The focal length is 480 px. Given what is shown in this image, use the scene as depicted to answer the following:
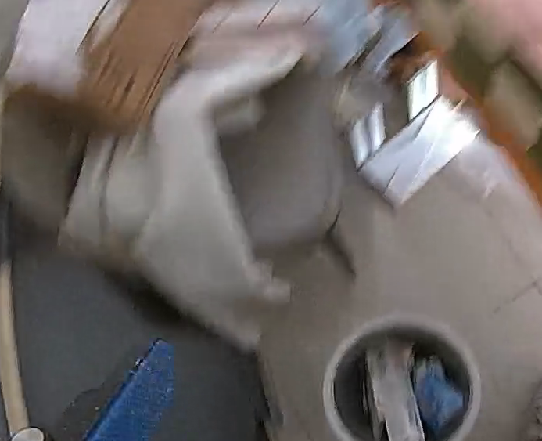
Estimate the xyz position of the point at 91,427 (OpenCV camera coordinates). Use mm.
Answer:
(-36, 39, 82)

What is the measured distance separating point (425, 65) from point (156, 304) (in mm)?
715

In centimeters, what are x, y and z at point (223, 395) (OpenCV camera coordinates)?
(-9.6, 31.9, 83.8)

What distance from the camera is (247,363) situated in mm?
996

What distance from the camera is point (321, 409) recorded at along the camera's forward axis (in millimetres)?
957

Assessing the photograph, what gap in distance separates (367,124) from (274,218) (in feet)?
1.528

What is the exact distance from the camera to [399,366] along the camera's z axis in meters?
0.781

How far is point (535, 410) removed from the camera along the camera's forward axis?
81.9 centimetres

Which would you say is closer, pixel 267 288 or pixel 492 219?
pixel 267 288

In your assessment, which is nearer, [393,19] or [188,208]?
[188,208]

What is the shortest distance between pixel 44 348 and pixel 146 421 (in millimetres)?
430

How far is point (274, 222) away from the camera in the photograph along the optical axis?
648 mm

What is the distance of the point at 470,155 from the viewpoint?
102.7cm

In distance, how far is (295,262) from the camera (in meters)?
1.073

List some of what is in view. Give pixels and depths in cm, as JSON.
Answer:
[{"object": "grey round trash bin", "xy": [402, 397], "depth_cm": 72.7}]

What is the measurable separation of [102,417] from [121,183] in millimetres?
562

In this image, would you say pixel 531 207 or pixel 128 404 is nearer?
pixel 128 404

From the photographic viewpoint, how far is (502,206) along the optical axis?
972mm
